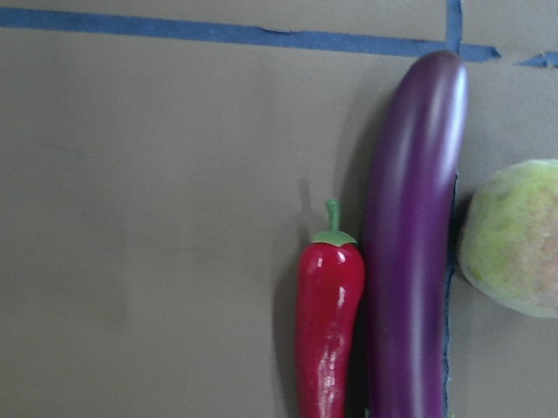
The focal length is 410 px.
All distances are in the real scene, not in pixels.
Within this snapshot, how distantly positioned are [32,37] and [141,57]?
0.177 ft

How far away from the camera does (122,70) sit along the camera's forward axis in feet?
0.687

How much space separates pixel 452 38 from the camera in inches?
9.17

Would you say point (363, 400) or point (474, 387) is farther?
point (474, 387)

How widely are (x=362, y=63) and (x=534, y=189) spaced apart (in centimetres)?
10.9

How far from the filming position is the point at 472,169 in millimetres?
236

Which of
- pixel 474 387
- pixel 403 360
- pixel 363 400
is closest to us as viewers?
pixel 403 360

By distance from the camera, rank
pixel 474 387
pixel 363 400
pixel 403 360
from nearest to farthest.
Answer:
pixel 403 360 → pixel 363 400 → pixel 474 387

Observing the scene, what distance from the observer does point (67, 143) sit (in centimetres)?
20.6

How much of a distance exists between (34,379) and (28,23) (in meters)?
0.180

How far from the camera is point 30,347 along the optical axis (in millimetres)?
204

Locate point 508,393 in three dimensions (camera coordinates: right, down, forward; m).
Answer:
(0.136, 0.108, 0.239)

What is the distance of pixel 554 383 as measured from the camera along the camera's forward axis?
243 mm

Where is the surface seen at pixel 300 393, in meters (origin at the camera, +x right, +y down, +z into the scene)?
(0.010, 0.091, 0.203)

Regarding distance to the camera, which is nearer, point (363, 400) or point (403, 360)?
point (403, 360)

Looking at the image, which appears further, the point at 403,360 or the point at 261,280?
the point at 261,280

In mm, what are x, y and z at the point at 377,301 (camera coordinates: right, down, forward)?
(48, 44, 196)

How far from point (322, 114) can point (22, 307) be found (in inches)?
7.27

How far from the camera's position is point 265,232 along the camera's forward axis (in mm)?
219

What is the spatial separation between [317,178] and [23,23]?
0.557 ft

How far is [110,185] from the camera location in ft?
0.686

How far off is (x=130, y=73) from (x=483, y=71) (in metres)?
0.198

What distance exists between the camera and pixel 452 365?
234 millimetres
